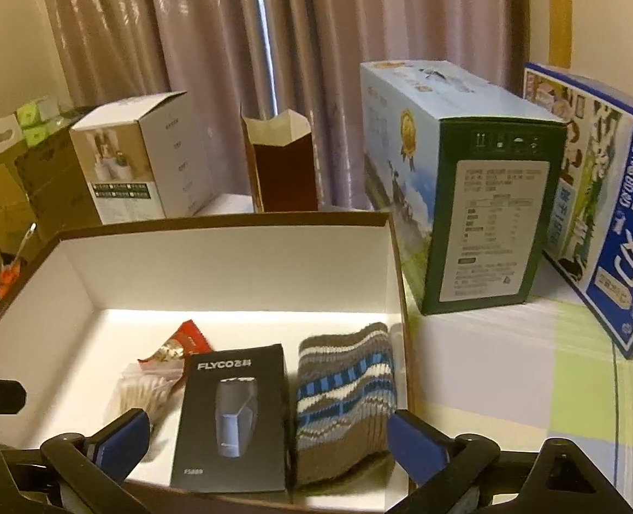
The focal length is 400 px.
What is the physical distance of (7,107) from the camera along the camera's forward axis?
1329 mm

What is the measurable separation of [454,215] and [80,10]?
1.847m

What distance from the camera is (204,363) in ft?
1.020

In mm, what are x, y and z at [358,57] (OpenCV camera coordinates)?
(145, -642, 1194)

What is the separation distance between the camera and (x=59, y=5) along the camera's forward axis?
1.293 metres

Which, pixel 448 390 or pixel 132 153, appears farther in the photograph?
pixel 132 153

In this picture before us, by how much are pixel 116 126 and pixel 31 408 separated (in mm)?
350

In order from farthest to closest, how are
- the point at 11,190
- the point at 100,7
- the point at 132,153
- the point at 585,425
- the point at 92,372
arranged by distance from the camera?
the point at 100,7, the point at 11,190, the point at 132,153, the point at 92,372, the point at 585,425

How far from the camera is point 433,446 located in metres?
0.096

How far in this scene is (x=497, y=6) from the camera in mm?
941

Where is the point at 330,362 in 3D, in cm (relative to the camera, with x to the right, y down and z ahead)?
(1.2, 8.6, 32.9)

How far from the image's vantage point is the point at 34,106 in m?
1.073

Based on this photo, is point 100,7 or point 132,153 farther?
point 100,7

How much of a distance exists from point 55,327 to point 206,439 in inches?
9.14

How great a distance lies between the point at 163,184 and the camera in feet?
1.695

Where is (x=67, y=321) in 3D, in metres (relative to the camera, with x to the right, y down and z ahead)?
(-0.269, 0.063, 0.382)

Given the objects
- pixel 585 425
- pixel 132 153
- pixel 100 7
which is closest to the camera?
pixel 585 425

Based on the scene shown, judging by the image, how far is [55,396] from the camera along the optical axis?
13.19 inches

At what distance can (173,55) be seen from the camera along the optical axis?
1.319m

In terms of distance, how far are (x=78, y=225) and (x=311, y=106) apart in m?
0.857

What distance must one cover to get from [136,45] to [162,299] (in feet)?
4.386

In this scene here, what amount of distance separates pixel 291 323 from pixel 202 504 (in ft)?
0.822

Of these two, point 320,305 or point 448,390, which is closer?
point 448,390
